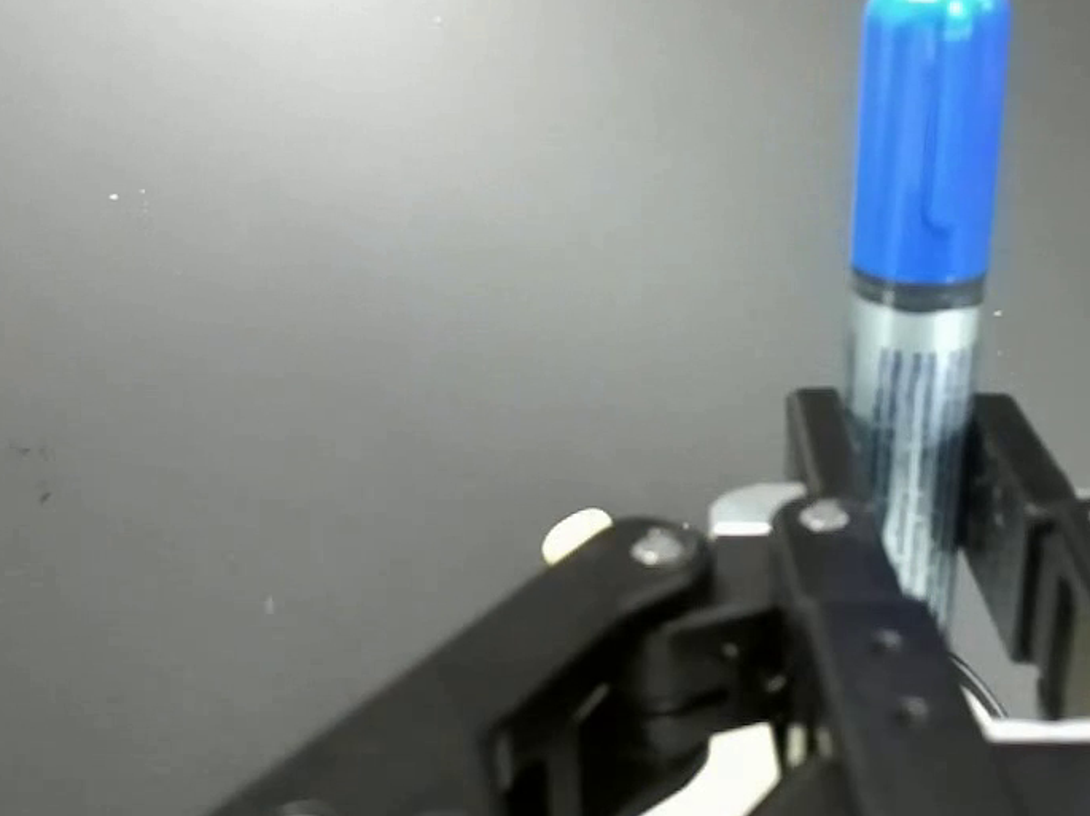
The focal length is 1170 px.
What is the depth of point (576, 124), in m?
0.339
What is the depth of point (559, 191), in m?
0.333
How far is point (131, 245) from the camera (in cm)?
31.9
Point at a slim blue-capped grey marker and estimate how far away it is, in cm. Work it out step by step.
Pixel: (936, 18)
Opposite edges: (853, 292), (981, 298)
Span in the image = sqrt((981 - 853)**2 + (298 - 292)**2) = 128 px
Real span ~ 1.6 cm
Distance from the camera = focal length * real span / span in the image = 1170 * 1.6 / 128 = 14.6 cm
